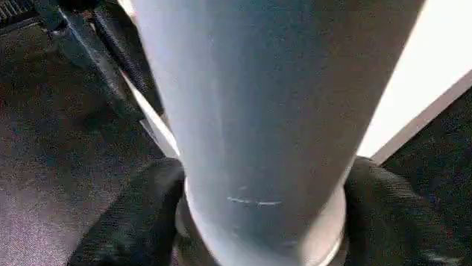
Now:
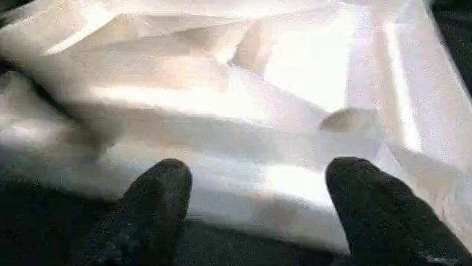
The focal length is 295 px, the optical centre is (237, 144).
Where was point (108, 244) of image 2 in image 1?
on the gripper
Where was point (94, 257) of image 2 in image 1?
on the gripper
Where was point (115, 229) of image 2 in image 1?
on the gripper
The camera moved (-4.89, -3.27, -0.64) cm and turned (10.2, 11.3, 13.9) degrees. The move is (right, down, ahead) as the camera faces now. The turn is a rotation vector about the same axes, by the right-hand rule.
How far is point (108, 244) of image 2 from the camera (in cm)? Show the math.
Same point in image 1: it moves with the camera, so can't triangulate
Depth by eye ≈ 6.4 cm
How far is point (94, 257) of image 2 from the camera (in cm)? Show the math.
Same point in image 1: it moves with the camera, so can't triangulate
Depth by eye ≈ 6.1 cm
